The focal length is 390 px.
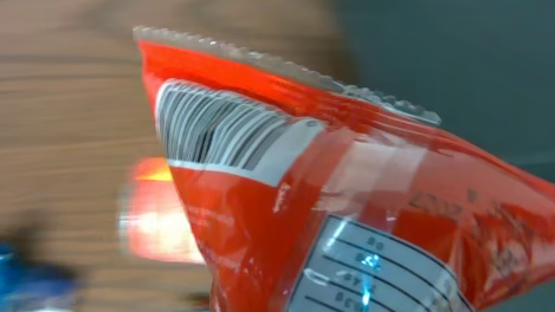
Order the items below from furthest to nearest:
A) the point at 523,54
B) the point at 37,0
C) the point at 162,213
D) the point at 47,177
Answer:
1. the point at 37,0
2. the point at 47,177
3. the point at 523,54
4. the point at 162,213

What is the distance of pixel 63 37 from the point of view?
0.33 meters

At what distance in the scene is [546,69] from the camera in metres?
0.26

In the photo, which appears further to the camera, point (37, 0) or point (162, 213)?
point (37, 0)

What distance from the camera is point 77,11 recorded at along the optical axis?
0.34 meters

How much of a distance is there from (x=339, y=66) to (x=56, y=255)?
0.26 metres

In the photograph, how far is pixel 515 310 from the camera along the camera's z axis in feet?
0.84

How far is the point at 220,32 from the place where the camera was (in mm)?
329

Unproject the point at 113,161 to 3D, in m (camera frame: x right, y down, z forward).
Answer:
(-0.127, 0.004, 0.300)

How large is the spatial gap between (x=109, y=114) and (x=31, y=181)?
0.08 meters

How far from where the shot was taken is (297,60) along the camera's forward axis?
0.32 metres

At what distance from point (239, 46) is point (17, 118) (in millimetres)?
189

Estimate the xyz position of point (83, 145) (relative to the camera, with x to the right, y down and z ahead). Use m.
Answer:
(-0.152, -0.008, 0.304)

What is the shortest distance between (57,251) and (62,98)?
122 mm

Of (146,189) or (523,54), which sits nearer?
(146,189)

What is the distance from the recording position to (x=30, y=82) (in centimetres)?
32.2

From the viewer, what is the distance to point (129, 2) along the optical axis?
34.1 cm

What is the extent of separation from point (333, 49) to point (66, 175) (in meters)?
0.23

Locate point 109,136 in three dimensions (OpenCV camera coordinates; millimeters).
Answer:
(-132, -15, 306)

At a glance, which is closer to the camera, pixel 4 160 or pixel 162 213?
pixel 162 213

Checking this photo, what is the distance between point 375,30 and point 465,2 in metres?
0.09

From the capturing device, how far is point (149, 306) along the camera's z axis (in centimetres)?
26.8

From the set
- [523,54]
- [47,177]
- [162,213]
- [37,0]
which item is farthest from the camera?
[37,0]
